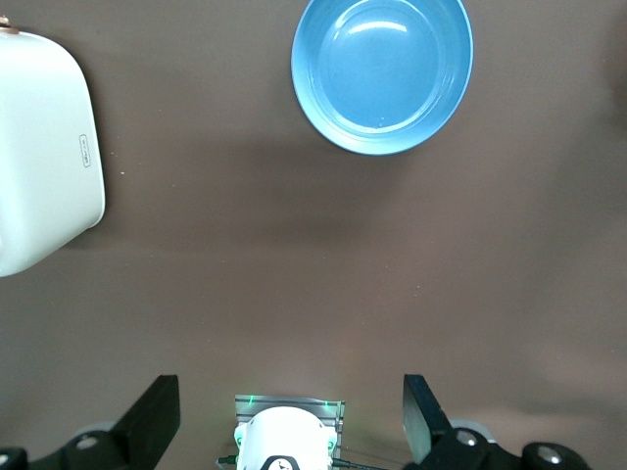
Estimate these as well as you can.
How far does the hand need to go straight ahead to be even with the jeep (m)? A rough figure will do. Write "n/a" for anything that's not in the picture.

n/a

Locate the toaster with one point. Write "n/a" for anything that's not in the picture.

column 38, row 147

